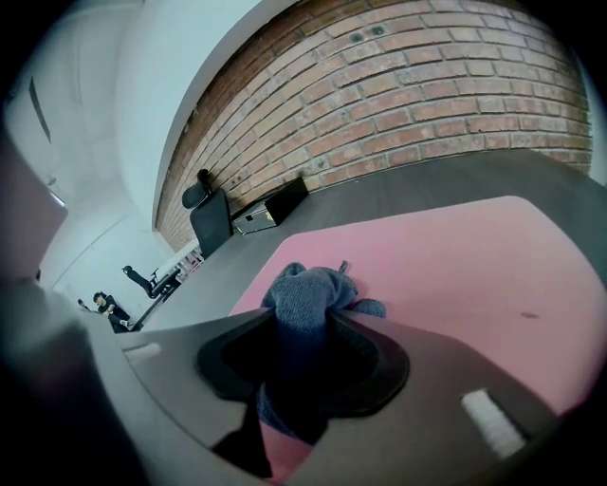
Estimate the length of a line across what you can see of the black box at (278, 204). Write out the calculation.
True size ~ 30.9 cm
Endpoints: (238, 230), (306, 187)
Size in pixels = sqrt((306 - 238)**2 + (230 - 187)**2) = 80 px
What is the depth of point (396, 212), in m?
0.21
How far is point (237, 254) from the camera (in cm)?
37.5
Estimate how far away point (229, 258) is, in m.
0.38
